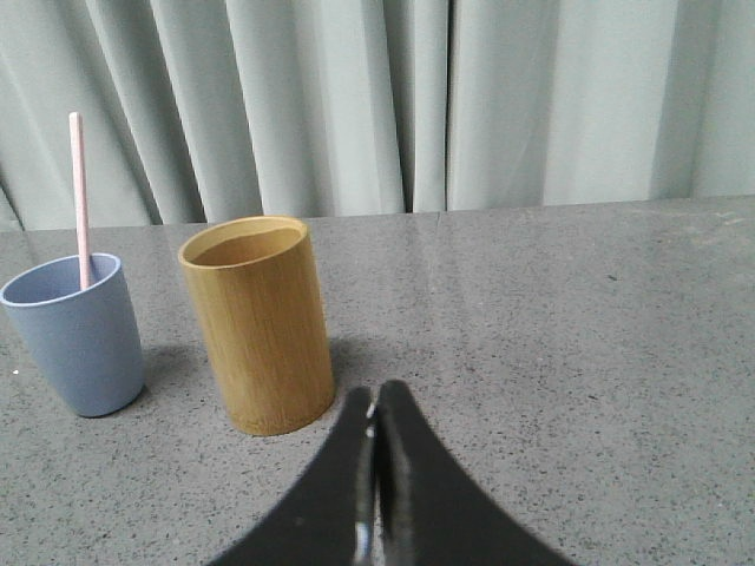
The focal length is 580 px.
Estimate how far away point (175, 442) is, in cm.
39.6
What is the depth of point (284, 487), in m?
0.348
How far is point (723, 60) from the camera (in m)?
0.627
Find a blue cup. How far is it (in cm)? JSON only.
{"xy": [79, 335], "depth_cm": 39.1}
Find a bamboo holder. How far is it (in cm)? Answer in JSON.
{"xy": [250, 274], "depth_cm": 33.5}
